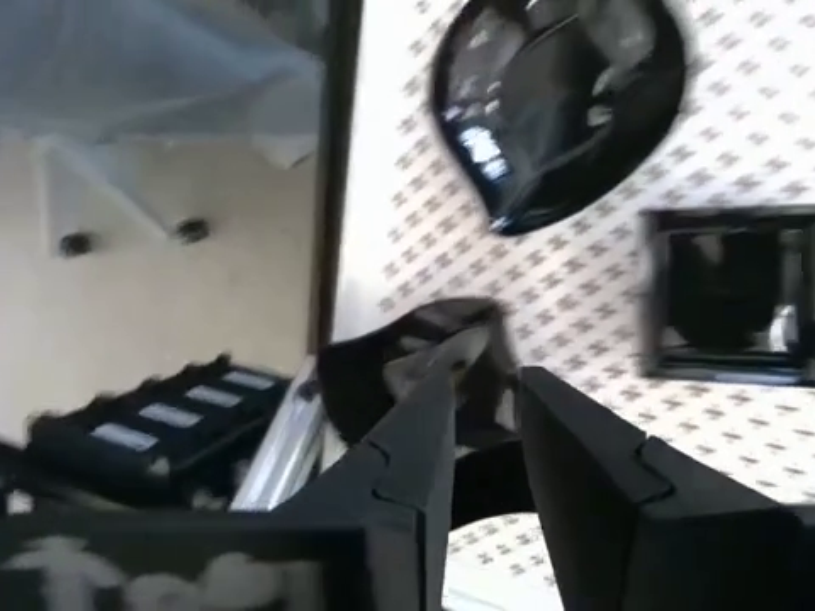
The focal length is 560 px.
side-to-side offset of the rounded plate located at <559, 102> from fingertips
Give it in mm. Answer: right: 28
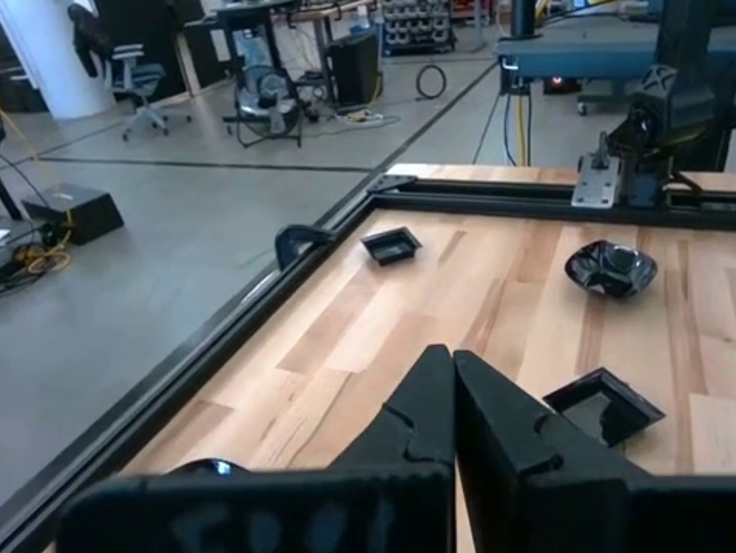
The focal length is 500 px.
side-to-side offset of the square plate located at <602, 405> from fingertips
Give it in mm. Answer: right: 133
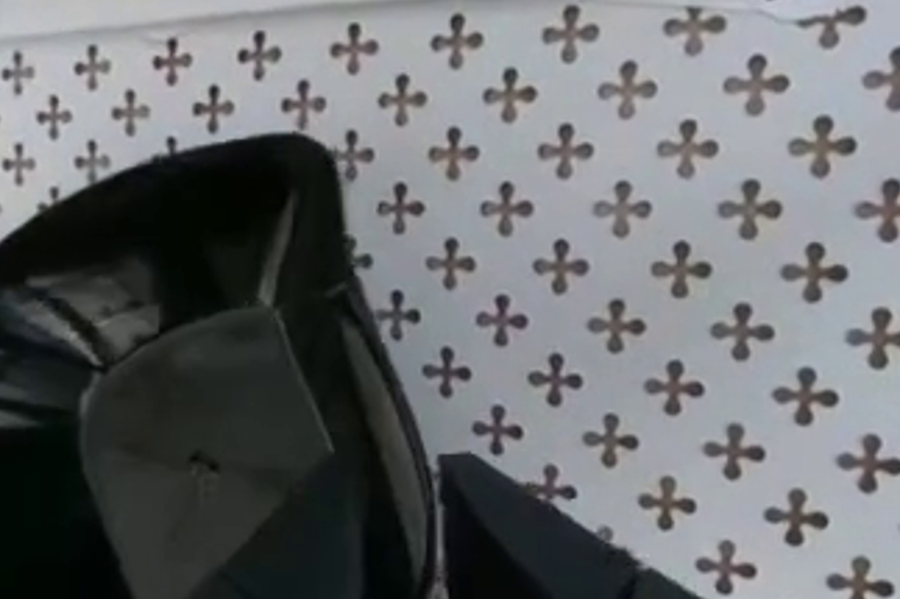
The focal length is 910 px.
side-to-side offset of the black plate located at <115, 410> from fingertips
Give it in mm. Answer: left: 45
